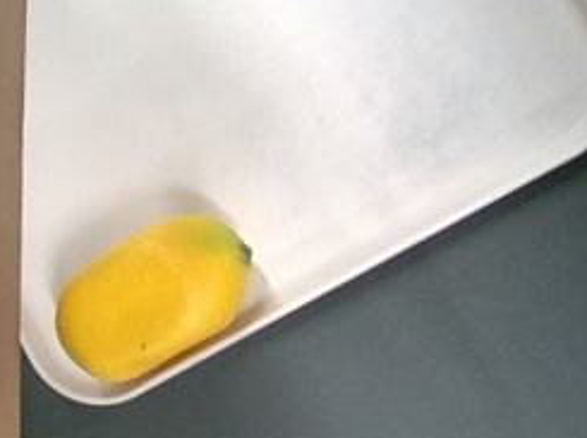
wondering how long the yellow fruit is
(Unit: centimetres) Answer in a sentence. That's around 8.0 centimeters.
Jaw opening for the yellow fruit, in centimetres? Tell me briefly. About 4.8 centimeters.
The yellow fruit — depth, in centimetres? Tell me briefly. 34.3 centimeters from the camera.
